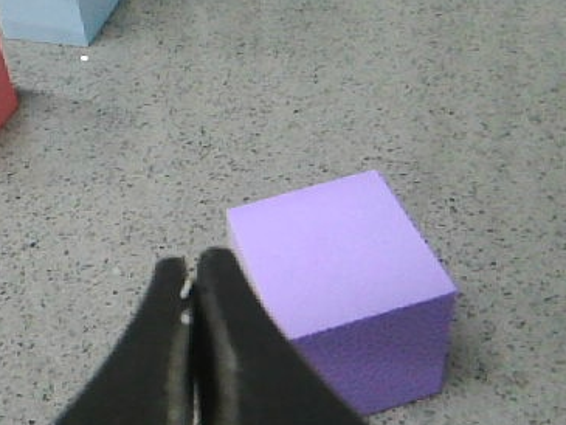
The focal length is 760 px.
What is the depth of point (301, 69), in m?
0.445
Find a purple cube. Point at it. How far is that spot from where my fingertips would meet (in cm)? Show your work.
Where the fingertips would meet: at (208, 312), depth ≈ 11.7 cm
Purple cube: at (341, 281), depth ≈ 25.4 cm
Ahead = object depth - fingertip depth = 25.4 - 11.7 = 13.7 cm
Right of the fingertips ≈ 4.8 cm
Down from the fingertips ≈ 2.7 cm
Total distance = sqrt(ahead^2 + right^2 + down^2) = sqrt(13.7^2 + 4.8^2 + 2.7^2) = 14.8 cm
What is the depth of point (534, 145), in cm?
37.8
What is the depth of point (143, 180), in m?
0.386
